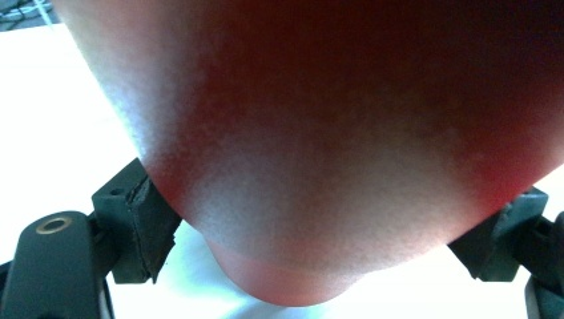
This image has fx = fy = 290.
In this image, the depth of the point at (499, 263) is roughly 7.6 cm.
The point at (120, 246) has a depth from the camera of 7.4 cm.
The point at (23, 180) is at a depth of 16.2 cm.
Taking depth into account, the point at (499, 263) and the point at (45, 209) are 20.1 cm apart.
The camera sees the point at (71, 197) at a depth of 16.0 cm.
